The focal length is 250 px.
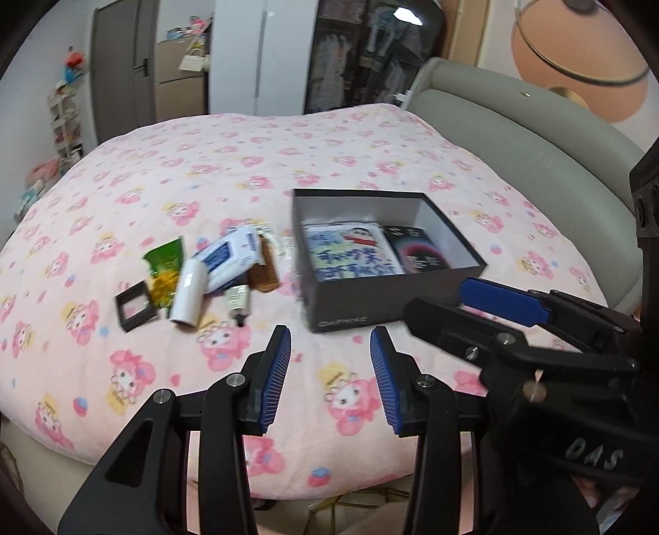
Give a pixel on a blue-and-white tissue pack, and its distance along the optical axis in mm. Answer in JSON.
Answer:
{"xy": [231, 257], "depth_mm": 379}

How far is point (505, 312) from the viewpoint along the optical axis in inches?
4.59

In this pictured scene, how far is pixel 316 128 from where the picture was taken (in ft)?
3.522

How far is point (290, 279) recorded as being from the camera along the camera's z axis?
1.403 feet

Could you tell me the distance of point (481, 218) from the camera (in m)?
0.561

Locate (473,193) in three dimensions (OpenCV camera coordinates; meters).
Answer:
(0.439, -0.226, 0.653)

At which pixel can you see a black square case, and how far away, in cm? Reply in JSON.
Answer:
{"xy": [134, 307], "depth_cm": 32.5}

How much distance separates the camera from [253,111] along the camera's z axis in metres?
1.693

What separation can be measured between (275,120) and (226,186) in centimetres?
74.2

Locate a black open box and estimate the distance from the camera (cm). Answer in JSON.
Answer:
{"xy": [370, 303], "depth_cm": 34.8}

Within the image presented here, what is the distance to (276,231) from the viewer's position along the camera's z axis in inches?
19.86

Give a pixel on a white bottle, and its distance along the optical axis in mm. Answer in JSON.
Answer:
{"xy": [188, 294], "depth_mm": 328}

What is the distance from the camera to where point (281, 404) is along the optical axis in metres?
0.279

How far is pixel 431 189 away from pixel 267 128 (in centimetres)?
77.9

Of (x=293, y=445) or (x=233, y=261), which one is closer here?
(x=293, y=445)

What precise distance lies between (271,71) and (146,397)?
2.095 meters

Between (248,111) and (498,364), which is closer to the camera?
(498,364)

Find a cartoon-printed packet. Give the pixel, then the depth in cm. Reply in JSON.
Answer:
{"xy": [354, 253], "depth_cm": 44.3}

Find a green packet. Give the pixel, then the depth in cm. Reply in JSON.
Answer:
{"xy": [165, 264], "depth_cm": 38.0}

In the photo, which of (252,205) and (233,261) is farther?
(252,205)

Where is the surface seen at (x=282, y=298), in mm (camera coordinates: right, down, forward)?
(-72, 49, 399)

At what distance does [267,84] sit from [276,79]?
0.078 meters

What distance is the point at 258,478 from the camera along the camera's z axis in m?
0.214
